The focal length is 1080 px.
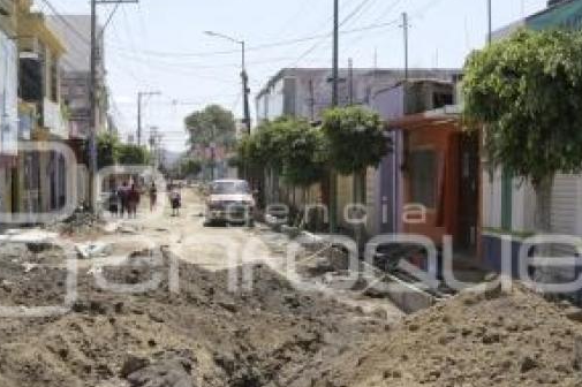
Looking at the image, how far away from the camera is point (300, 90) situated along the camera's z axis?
6781 centimetres

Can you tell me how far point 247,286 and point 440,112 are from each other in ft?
23.6

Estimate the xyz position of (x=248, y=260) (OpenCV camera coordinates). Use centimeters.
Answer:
(-90, 143, 2279)

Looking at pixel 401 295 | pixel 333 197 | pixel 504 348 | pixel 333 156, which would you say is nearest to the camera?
pixel 504 348

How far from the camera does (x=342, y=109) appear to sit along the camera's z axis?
26164 millimetres

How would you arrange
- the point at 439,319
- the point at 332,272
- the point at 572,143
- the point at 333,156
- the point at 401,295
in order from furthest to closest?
the point at 333,156
the point at 332,272
the point at 401,295
the point at 572,143
the point at 439,319

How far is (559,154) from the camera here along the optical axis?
12.4 m

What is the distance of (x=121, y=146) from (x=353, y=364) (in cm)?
6109

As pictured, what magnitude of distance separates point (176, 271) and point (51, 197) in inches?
1243

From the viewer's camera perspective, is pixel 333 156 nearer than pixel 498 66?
No

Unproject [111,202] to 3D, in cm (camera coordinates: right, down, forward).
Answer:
(-776, 37, 4614)

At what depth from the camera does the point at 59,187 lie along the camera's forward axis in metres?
49.6

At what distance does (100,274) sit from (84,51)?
188 ft

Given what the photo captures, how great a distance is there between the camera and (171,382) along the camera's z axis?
30.8 ft

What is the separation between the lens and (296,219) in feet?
124

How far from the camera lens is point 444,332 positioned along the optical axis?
8.26m

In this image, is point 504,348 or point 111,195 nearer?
point 504,348

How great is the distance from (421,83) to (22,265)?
11959 millimetres

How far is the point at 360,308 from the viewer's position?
1538 cm

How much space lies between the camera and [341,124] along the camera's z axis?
25.6 metres

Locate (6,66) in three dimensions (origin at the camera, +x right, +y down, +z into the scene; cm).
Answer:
(-793, -356, 2969)

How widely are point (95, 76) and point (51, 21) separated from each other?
32.5ft

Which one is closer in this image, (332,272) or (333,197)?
(332,272)
